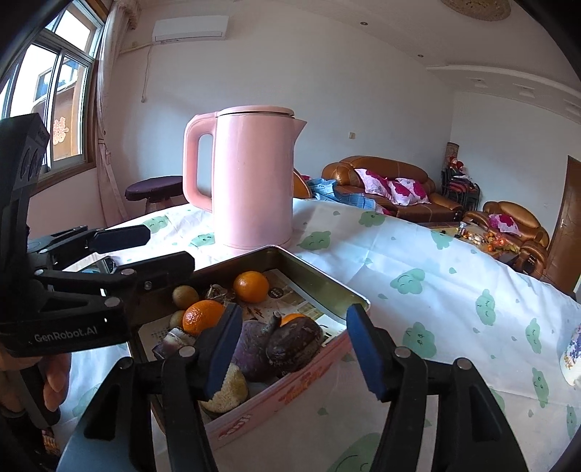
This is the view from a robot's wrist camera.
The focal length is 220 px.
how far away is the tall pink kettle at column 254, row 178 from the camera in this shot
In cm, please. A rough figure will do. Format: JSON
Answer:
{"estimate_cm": 30}
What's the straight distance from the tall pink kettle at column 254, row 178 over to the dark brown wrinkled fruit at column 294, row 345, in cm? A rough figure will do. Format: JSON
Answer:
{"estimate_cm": 24}
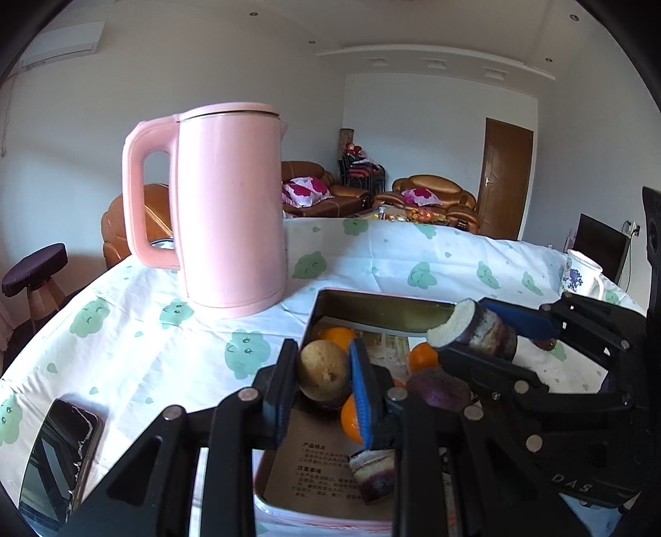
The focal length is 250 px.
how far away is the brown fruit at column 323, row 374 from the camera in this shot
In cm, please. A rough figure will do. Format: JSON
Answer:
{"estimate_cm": 10}
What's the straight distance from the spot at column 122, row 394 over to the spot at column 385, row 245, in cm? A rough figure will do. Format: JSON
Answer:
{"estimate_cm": 41}
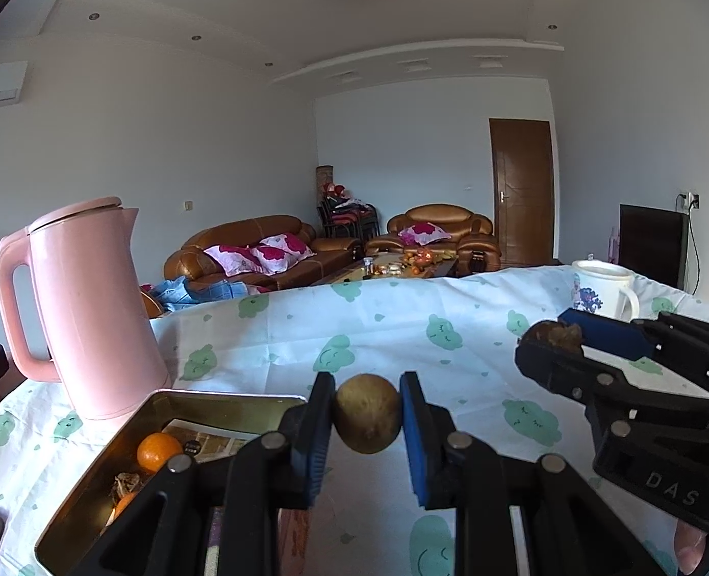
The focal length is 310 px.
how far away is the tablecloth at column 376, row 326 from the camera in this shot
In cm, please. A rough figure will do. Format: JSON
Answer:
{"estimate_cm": 41}
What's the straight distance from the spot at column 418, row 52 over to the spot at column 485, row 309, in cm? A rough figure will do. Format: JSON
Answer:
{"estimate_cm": 387}
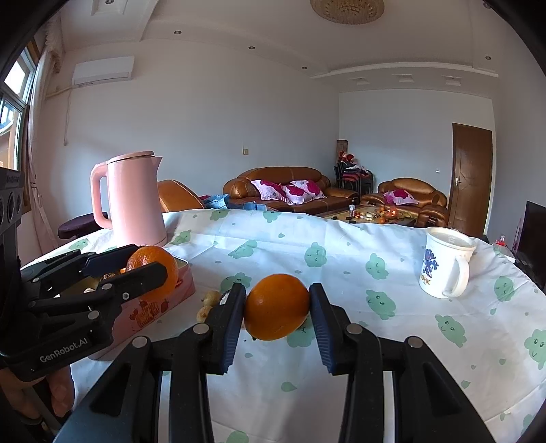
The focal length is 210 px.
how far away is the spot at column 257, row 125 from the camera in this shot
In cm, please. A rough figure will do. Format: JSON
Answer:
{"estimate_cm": 292}
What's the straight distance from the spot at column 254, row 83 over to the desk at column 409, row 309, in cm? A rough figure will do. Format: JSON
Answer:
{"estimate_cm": 351}
